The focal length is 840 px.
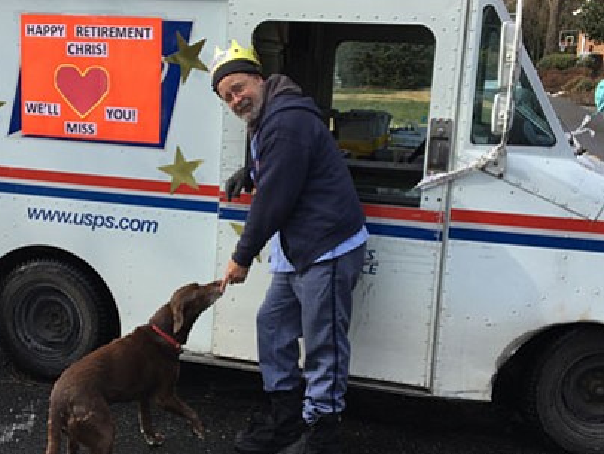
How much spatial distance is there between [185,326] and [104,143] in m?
1.12

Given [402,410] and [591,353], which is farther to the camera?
[402,410]

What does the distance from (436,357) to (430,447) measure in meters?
0.53

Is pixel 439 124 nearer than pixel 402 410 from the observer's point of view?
Yes

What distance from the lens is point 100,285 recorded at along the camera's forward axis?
4626 millimetres

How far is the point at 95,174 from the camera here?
172 inches

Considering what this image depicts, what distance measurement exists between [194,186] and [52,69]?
98 cm

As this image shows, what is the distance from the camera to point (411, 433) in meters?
4.48

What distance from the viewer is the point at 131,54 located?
4.25 meters

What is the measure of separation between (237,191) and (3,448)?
5.54 feet

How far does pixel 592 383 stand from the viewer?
13.6ft

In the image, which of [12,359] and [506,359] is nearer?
[506,359]

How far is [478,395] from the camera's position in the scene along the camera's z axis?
4126mm

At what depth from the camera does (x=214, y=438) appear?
14.1 feet

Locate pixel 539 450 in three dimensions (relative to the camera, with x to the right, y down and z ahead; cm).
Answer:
(119, 112, 433)

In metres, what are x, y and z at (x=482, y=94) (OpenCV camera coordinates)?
(0.83, -0.61, 3.93)

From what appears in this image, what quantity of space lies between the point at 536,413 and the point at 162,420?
1901 millimetres

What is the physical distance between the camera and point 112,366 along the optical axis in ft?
11.9

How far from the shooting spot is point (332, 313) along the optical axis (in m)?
3.76

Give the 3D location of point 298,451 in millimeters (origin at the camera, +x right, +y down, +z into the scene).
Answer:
(-19, 1040, 3922)

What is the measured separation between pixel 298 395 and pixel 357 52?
1843mm
